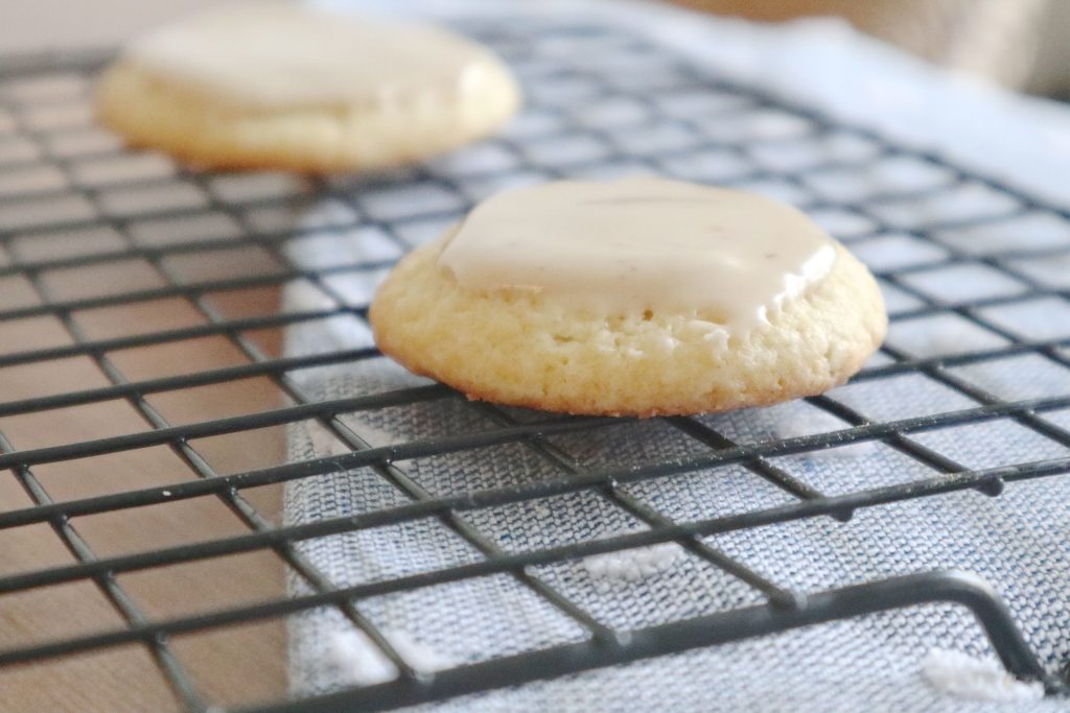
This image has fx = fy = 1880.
what's the real distance the cookie at pixel (631, 302) to the white icing glaze at pixel (644, 248)
Measure in cm.
Answer:
Going straight from the cookie at pixel (631, 302) to the white icing glaze at pixel (644, 248) covers 0.9cm.
Need the white icing glaze at pixel (644, 248)'s length. Measure in cm.
Answer:
The real-world length of the white icing glaze at pixel (644, 248) comes to approximately 5.2cm.
how big is the cookie at pixel (631, 302) lengthwise
Measure in cm.
Answer:
The longest visible dimension of the cookie at pixel (631, 302) is 6.8cm.
How far from the camera would you say the white icing glaze at pixel (644, 248) is, in cm?
Answer:
The picture puts the white icing glaze at pixel (644, 248) at a depth of 25.3cm.
